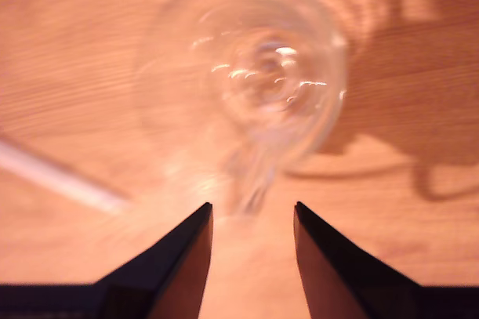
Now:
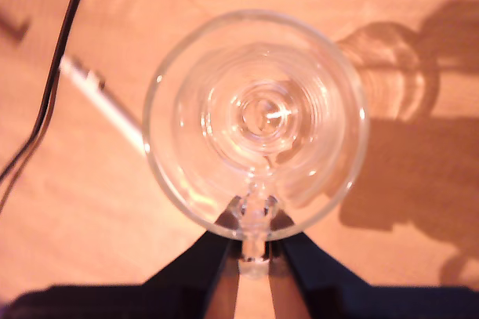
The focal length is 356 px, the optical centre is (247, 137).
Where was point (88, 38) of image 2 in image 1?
out of view
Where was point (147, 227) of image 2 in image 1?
[84, 242]
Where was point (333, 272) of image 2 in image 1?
on the gripper
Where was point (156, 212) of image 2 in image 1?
[85, 226]
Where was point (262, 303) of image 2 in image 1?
hidden
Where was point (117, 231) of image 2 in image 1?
[62, 256]
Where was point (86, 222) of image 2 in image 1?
[33, 259]
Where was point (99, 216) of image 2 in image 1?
[41, 250]
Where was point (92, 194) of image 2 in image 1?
[27, 234]
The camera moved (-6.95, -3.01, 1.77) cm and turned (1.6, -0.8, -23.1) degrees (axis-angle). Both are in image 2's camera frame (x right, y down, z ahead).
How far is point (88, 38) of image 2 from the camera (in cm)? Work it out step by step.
In image 1: out of view, so can't triangulate
Depth: about 24.8 cm
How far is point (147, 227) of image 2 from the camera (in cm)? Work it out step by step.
In image 1: (84, 242)
Lens distortion: small
With the camera's turn undone = (84, 242) rotated by (-1.6, 0.8, 23.1) degrees = (59, 180)
Shift in x = 59 - 147 = -88 px
Pixels from centre = 59 - 247 = -188 px
Depth = (focal length * move right - pixels from centre * move ahead) / shift = (356 * (-6.95) - (-188) * 1.77) / (-88) = (-2474.2 - (-332.76)) / (-88) = -2141.44 / (-88) = 24.3 cm
